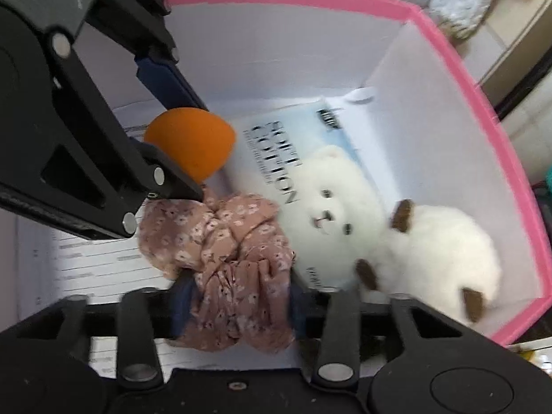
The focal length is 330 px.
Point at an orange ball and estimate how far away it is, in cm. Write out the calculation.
Location: (193, 137)
Edge pixels: (162, 113), (224, 162)
Size in the image = sqrt((224 - 162)^2 + (162 - 113)^2) = 79 px
True size: about 4.0 cm
Distance = focal length * true size / size in the image = 330 * 4.0 / 79 = 16.7 cm
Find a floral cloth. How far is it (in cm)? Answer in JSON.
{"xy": [237, 250], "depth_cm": 13.8}
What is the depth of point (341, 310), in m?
0.08
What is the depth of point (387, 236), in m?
0.17
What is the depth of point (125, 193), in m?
0.11
